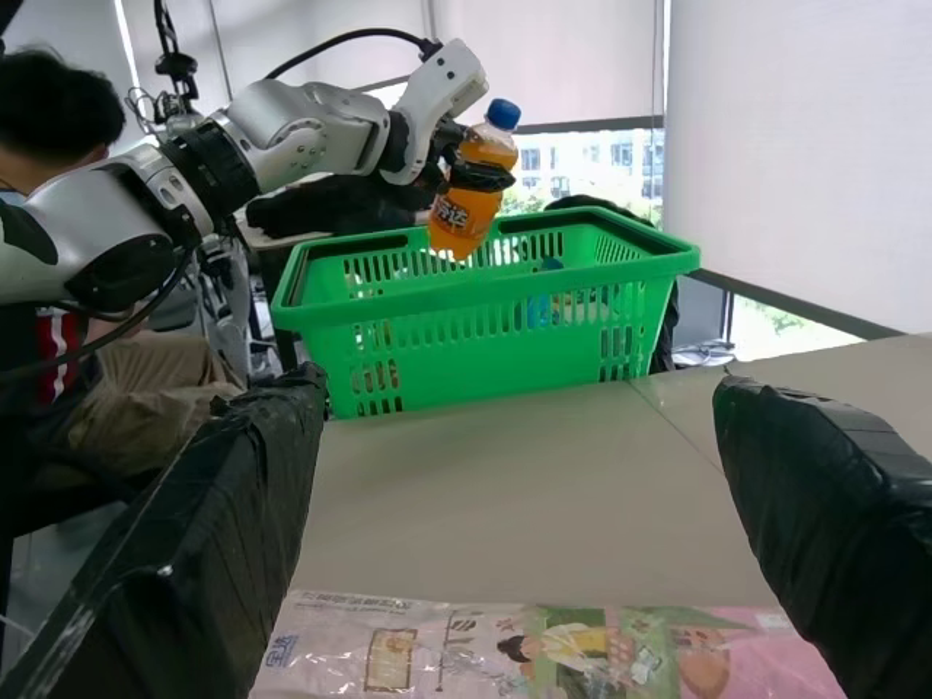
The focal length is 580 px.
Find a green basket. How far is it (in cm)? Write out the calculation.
Location: (555, 306)
Endpoints: (298, 333), (670, 288)
Apparent size = sqrt((670 - 298)^2 + (333 - 288)^2) = 375 px
Actual size ≈ 33.6 cm
Distance from the camera = focal length * actual size / apparent size = 580 * 33.6 / 375 = 52.0 cm
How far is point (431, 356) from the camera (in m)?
0.530
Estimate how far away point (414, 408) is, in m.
0.553
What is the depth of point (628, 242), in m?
0.639
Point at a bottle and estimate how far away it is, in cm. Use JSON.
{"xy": [460, 214], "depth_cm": 49.5}
